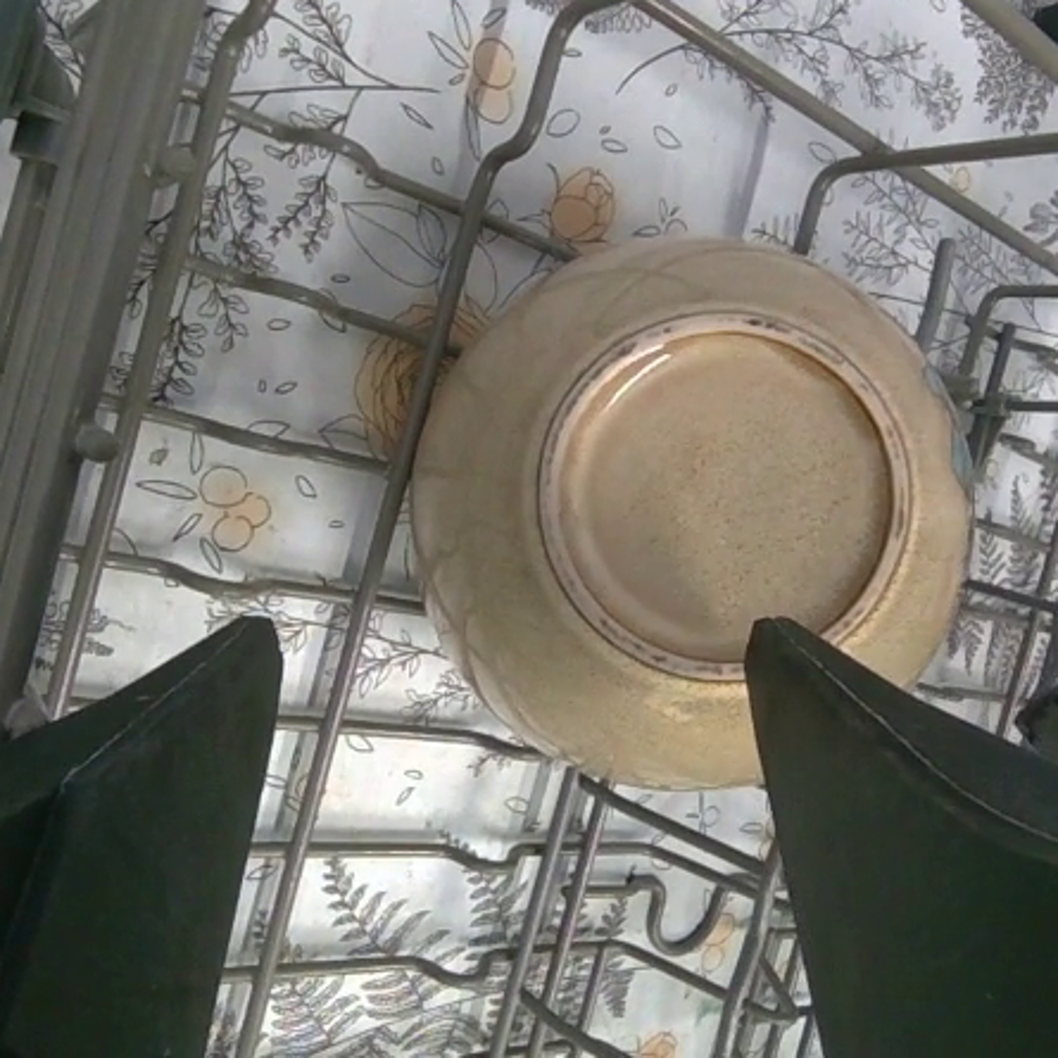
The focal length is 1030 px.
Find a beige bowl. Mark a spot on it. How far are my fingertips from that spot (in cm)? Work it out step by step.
Where the fingertips would meet: at (517, 627), depth ≈ 14.9 cm
Beige bowl: at (693, 462), depth ≈ 16.0 cm
Ahead = object depth − fingertip depth = 16.0 − 14.9 = 1.1 cm
Right of the fingertips ≈ 2.7 cm
Down from the fingertips ≈ -2.4 cm
Distance = √(ahead² + right² + down²) = √(1.1² + 2.7² + (-2.4)²) = 3.8 cm
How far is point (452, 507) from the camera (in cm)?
17.8
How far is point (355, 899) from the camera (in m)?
0.241
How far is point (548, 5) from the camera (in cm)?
22.5
